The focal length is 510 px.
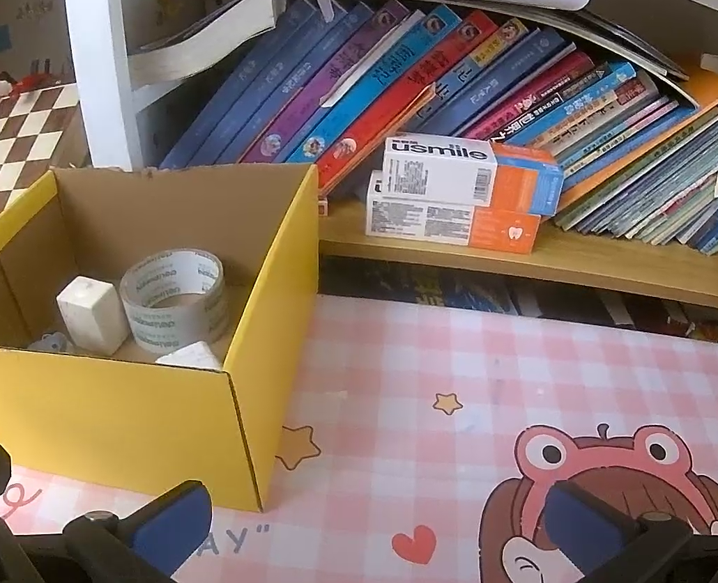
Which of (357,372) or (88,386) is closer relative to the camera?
(88,386)

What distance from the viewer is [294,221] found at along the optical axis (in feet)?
1.040

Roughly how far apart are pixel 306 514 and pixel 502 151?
320 millimetres

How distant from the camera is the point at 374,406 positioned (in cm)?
34.9

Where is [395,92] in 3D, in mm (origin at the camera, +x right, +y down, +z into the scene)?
(30, -172, 426)

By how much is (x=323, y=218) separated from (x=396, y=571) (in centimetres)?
30.8

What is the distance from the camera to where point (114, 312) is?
1.207ft

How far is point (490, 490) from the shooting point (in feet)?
0.974

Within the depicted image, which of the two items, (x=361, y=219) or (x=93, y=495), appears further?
(x=361, y=219)

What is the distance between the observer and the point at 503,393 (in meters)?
0.363

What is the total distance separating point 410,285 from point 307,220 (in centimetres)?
17.0

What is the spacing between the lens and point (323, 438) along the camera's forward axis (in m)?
0.326

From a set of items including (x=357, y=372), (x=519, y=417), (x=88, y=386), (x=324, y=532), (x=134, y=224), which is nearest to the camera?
(x=88, y=386)

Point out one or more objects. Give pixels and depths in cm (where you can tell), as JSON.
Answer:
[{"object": "box", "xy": [113, 413], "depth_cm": 23.2}, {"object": "tape", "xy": [176, 301]}]

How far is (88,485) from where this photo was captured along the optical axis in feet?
0.930

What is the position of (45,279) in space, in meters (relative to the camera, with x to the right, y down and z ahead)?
(-0.272, -0.018, 0.395)

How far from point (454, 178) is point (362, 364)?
163 mm

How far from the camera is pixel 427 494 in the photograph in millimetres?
293
